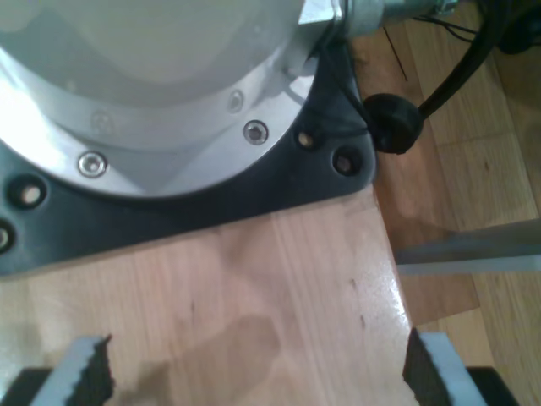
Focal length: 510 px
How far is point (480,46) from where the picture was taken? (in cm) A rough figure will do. 25
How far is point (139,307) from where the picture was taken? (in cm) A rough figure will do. 18
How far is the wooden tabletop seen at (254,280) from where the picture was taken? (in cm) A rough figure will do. 19
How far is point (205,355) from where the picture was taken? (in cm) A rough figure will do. 18
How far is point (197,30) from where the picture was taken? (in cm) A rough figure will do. 7
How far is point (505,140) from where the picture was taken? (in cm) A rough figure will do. 108
